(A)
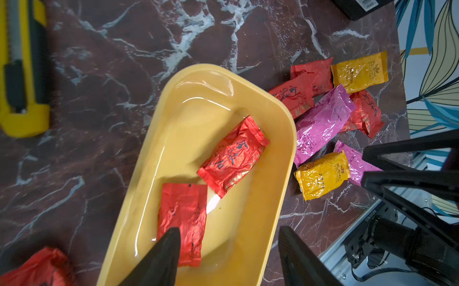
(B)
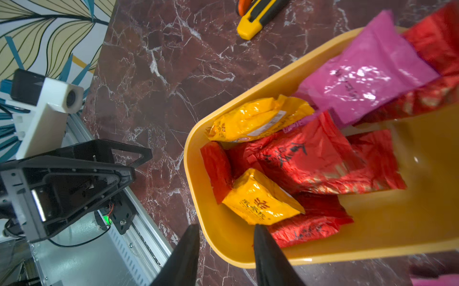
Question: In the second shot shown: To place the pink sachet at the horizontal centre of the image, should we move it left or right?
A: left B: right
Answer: A: left

